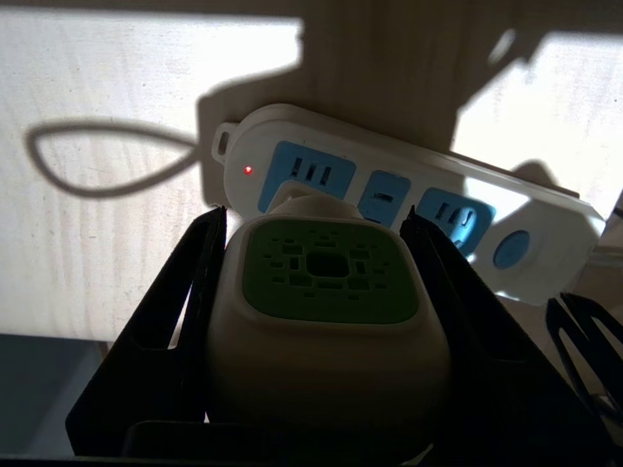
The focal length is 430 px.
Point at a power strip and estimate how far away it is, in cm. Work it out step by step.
Position in the image: (524, 231)
Endpoints: (213, 145), (588, 258)
Size in the image = sqrt((588 - 213)^2 + (258 - 145)^2) = 392 px
Physical size ≈ 18.5 cm
Distance = focal length * physical size / size in the image = 430 * 18.5 / 392 = 20.3 cm
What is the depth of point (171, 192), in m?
0.223
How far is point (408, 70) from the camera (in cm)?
18.9
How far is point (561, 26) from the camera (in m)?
0.179
